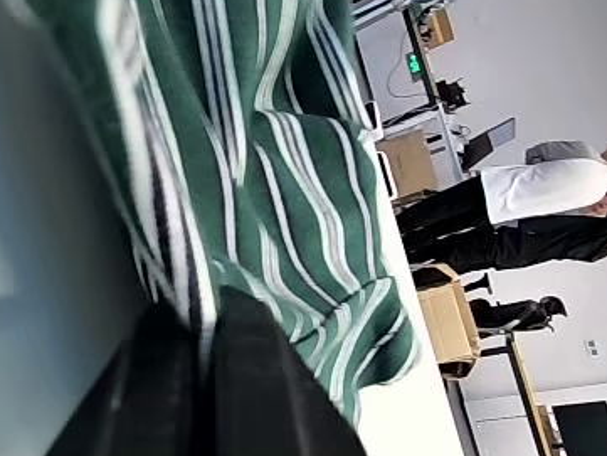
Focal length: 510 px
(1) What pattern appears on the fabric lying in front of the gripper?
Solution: Stripes
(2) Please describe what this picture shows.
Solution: The picture shows a sideways view of a crumpled green and white fabric item on a white surface near a dark gripper, with a person in a white top, cardboard boxes and a laptop in the room beyond.
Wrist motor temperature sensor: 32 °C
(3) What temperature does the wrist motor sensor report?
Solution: 32 °C
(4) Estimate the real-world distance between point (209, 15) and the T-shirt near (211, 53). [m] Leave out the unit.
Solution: 0.010
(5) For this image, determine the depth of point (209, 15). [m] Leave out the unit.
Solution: 0.130
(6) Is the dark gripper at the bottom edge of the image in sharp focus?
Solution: No, the gripper at the bottom edge appears blurred.
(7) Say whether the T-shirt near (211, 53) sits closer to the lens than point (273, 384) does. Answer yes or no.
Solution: No
